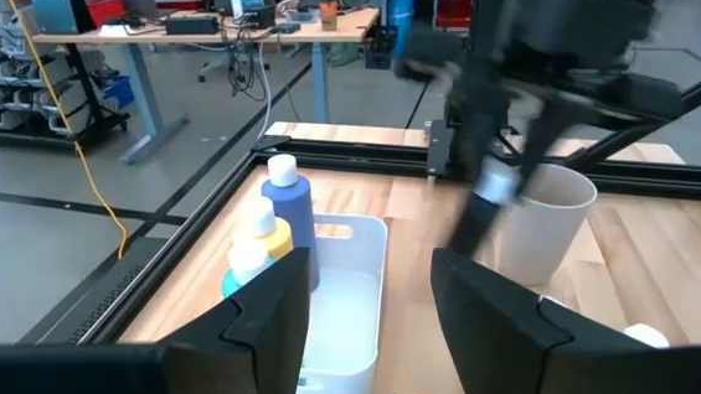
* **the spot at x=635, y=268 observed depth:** 1.6 feet
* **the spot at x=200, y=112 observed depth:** 10.4 feet
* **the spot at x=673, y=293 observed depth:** 1.5 feet
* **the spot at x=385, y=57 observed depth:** 6.6 feet
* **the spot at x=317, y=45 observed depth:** 6.8 feet
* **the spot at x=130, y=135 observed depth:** 9.3 feet
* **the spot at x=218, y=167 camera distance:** 8.0 feet
